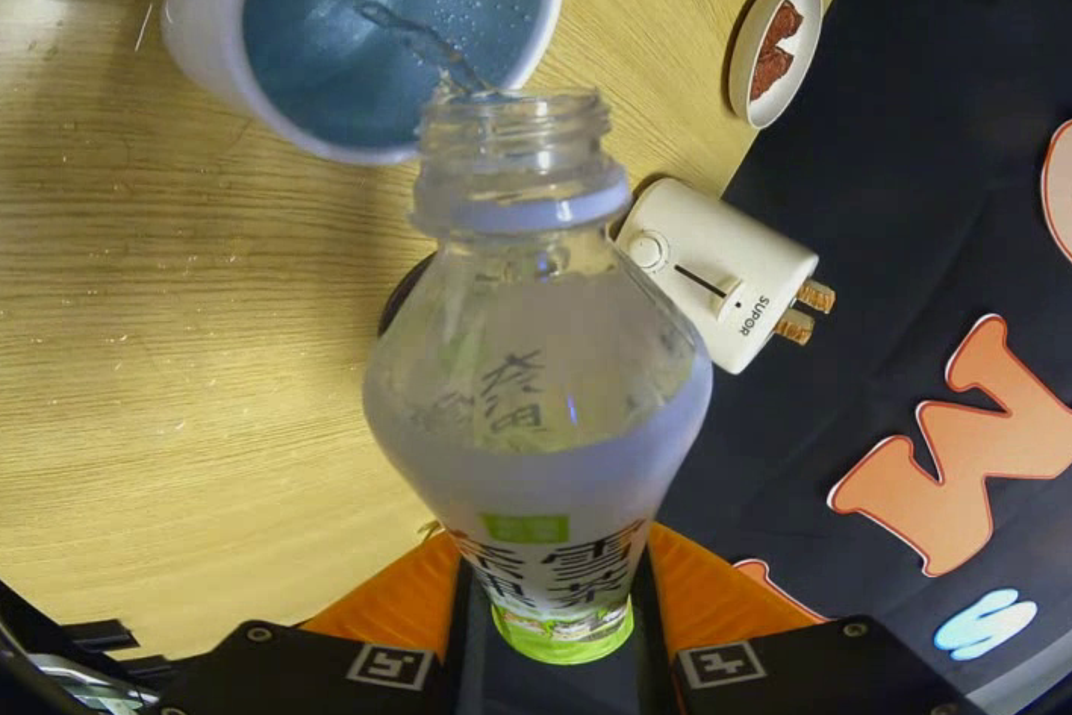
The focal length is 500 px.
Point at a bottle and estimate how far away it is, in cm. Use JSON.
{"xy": [536, 376], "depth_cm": 6.5}
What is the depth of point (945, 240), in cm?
47.0
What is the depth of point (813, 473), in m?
0.559
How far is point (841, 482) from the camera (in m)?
0.540
